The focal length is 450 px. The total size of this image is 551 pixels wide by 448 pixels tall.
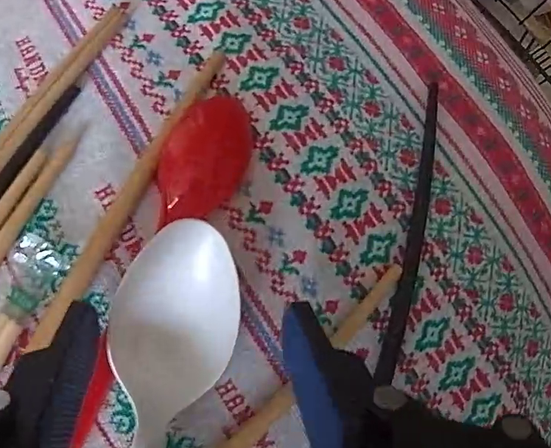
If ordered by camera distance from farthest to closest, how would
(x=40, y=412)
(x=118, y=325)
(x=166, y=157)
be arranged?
(x=166, y=157) → (x=118, y=325) → (x=40, y=412)

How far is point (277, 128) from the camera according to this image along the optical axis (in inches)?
5.92

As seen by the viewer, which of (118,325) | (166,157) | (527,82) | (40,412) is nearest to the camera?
(40,412)

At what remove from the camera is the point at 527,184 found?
166 mm

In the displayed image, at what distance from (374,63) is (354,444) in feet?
0.460

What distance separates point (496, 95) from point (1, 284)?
0.199 m

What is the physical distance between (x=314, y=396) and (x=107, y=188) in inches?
3.46

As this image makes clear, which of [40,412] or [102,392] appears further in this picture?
[102,392]

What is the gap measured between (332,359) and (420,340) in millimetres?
61

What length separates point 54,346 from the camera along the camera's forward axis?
84 millimetres

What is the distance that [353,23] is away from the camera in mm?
171

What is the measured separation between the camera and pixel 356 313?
0.140 m

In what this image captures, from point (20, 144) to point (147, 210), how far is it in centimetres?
4.8

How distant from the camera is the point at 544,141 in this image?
0.171 m

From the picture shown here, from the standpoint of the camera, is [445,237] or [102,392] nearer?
[102,392]

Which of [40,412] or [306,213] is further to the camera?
[306,213]

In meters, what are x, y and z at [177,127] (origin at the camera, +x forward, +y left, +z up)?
(0.140, 0.031, 0.031)

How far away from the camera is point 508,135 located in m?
0.168

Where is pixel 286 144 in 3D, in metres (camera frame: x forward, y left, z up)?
(0.150, -0.004, 0.026)

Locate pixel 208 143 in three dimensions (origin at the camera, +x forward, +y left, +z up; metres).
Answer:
(0.139, 0.021, 0.025)

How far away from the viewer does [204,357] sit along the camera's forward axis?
0.122 m

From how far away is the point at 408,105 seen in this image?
0.166 meters

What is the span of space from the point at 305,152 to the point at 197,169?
0.038 m
